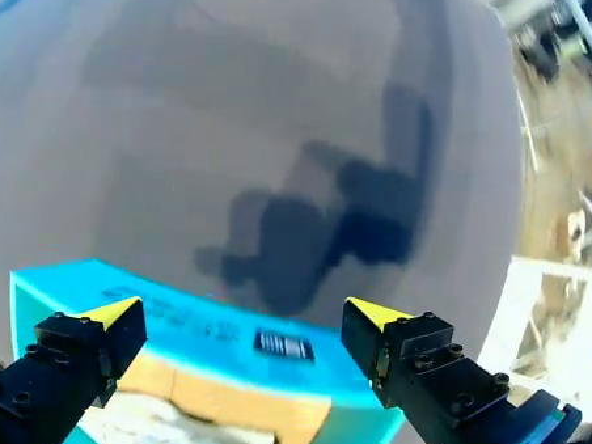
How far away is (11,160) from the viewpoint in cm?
27.2

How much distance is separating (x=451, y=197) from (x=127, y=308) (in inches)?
14.37

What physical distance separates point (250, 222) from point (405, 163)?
20.1cm

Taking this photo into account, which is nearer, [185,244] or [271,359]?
[271,359]

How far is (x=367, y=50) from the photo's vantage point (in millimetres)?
319

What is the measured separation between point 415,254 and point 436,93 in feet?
0.726

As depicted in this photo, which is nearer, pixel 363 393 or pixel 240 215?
pixel 363 393

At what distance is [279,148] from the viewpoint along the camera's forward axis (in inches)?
12.12

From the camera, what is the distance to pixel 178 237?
0.298 m

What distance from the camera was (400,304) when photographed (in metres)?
0.320

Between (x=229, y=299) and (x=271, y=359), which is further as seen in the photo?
(x=229, y=299)

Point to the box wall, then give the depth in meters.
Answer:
[223, 324], 0.255 meters

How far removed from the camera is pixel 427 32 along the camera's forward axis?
0.329m

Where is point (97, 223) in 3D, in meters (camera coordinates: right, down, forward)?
(-0.251, 0.007, 0.289)

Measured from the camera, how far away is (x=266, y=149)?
307mm

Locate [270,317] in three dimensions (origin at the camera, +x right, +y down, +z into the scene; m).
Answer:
(-0.026, 0.110, 0.305)

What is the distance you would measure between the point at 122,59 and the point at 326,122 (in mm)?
307

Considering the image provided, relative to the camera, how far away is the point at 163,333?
7.63 inches
